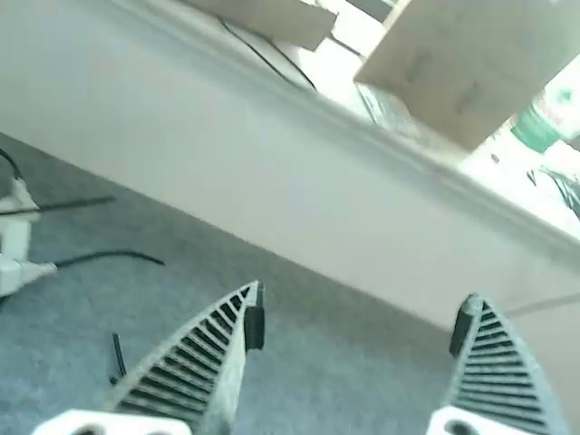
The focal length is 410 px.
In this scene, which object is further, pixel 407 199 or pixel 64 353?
pixel 407 199

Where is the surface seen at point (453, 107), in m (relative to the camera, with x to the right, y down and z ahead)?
(0.196, -0.141, 0.525)

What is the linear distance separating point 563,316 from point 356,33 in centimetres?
53.6

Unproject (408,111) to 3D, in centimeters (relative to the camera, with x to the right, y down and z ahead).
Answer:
(14.1, -13.9, 53.7)

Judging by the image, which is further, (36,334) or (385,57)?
(385,57)

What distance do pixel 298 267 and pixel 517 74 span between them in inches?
14.83

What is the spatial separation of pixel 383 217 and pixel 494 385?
47.0 cm

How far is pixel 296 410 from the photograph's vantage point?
0.448 m

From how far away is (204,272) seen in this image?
1.700 ft

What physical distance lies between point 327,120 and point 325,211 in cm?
13.0

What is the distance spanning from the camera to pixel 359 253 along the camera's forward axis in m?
0.590

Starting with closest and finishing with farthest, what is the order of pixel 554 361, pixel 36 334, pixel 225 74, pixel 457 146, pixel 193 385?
1. pixel 193 385
2. pixel 36 334
3. pixel 225 74
4. pixel 457 146
5. pixel 554 361

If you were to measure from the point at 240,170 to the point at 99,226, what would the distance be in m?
0.182

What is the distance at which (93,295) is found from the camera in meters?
0.430

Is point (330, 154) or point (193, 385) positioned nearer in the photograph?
point (193, 385)

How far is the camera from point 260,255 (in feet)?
1.921

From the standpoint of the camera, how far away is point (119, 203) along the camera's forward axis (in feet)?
1.742

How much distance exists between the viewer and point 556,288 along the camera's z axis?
0.587 metres

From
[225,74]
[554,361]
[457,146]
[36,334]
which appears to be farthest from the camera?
[554,361]

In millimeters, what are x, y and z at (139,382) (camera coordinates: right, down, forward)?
(-33, 34, 84)

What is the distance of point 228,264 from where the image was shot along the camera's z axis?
545mm

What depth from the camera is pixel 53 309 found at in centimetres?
40.1

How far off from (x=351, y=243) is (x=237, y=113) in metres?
0.237
